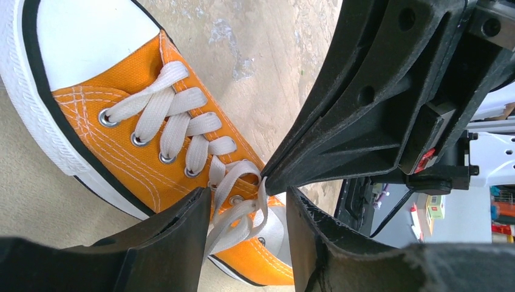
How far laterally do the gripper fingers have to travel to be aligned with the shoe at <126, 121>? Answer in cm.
5.8 to the left
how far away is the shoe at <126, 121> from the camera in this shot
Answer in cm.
12.6
